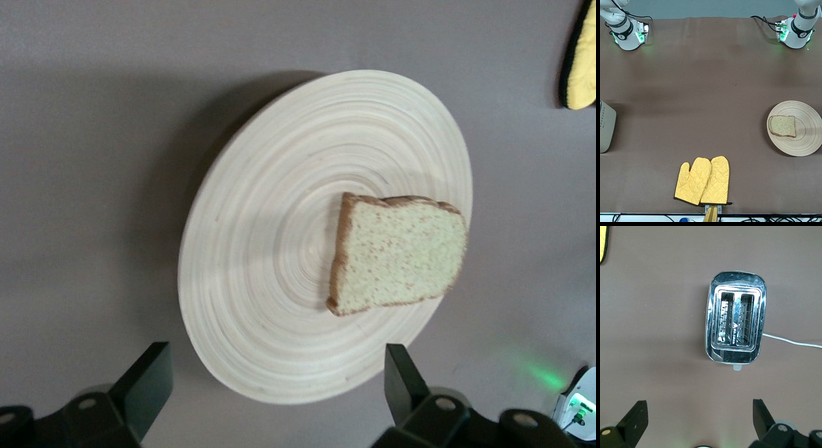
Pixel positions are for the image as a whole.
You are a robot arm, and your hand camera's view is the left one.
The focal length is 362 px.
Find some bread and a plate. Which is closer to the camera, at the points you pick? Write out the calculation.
Bread: pixel (395, 252), depth: about 35.1 cm
Plate: pixel (270, 252), depth: about 30.2 cm
Compare the depths: 30.2 < 35.1
Closer to the camera: plate
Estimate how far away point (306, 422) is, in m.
0.434
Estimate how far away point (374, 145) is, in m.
0.315
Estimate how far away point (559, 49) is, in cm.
44.9
